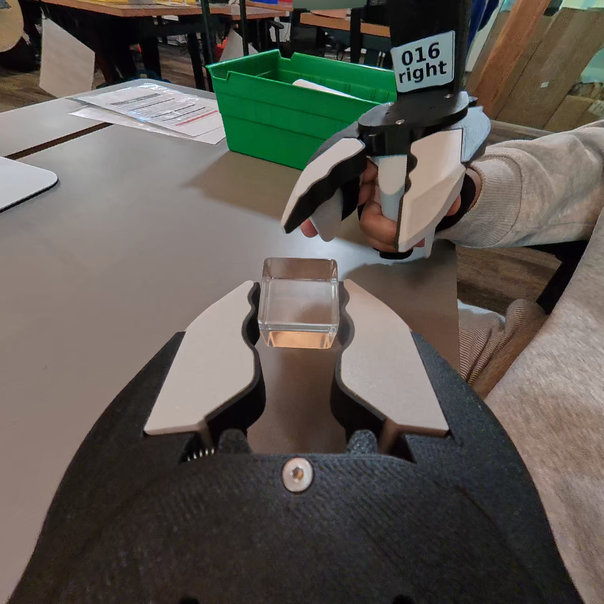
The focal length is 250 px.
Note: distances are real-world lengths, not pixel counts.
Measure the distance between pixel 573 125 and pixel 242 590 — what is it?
4.72 metres

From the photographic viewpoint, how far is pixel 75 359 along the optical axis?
181 millimetres

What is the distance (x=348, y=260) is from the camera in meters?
0.27

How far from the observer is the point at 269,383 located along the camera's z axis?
18.2cm

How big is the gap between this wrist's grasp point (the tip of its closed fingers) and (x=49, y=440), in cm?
17.3

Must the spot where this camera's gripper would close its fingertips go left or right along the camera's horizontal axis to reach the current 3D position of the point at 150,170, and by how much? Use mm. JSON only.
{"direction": "left", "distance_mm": 211}

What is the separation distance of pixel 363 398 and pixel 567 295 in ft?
0.91

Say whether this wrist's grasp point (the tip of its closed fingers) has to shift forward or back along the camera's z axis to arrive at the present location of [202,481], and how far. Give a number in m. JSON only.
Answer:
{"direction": "back", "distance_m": 0.095}

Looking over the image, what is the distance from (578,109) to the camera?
284.2cm

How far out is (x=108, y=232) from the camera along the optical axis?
0.879ft

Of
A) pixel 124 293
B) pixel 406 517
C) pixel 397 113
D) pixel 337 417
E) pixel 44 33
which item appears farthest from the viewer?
pixel 44 33

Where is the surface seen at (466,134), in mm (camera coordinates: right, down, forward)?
(93, -95, 144)

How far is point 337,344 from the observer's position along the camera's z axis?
20.6 centimetres

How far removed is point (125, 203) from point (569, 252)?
522mm

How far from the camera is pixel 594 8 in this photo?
248.0 centimetres

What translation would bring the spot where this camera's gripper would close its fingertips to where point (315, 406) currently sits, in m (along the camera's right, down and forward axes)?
(0.010, 0.081, 0.030)

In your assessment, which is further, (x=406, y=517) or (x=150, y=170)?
(x=150, y=170)

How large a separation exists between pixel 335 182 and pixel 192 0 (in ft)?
10.02

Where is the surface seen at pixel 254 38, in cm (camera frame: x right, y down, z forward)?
(-54.6, -303.7, 292.1)

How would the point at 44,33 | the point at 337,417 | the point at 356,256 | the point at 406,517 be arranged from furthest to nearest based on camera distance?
the point at 44,33, the point at 356,256, the point at 337,417, the point at 406,517

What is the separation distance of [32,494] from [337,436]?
16.9 centimetres

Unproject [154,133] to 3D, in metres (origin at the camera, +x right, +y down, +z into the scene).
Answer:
(-0.252, -0.289, 0.434)

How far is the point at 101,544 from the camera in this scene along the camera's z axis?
41mm

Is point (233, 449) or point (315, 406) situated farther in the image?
point (315, 406)

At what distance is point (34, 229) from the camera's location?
26.1 cm

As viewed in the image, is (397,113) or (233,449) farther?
(397,113)

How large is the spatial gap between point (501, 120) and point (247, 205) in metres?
4.41
